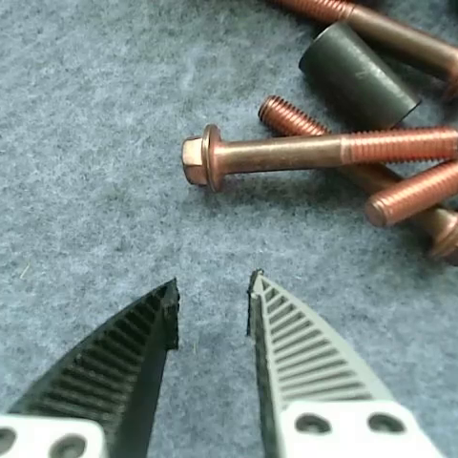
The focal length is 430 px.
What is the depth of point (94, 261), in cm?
14.4
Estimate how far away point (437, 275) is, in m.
0.131
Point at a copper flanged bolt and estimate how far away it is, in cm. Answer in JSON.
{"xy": [209, 157], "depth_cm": 12.6}
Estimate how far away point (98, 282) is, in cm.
14.3
